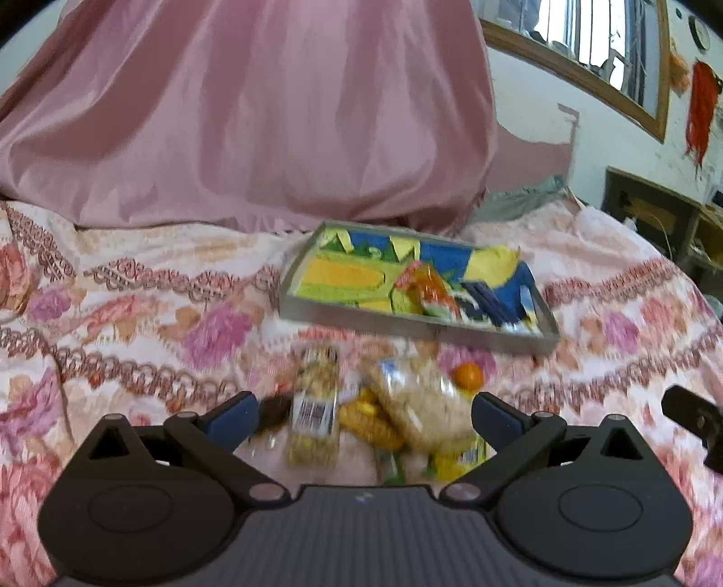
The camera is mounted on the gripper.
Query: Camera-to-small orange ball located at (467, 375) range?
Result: 32.6 cm.
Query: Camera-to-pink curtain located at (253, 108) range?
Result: 53.5 cm.
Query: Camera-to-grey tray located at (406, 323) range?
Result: 37.2 cm.
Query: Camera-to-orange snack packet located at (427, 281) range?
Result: 43.8 cm.
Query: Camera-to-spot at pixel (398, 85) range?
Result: 56.8 cm.
